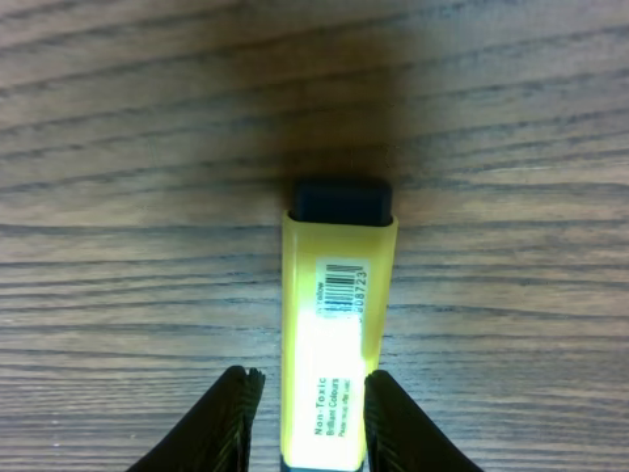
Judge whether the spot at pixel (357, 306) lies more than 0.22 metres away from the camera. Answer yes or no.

no

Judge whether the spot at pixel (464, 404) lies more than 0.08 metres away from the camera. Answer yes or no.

yes

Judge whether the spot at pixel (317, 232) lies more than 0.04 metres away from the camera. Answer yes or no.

yes

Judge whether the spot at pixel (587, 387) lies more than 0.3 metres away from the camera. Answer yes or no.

no

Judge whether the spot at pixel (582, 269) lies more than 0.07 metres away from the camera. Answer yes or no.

yes

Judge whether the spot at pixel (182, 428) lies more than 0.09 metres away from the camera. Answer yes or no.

no

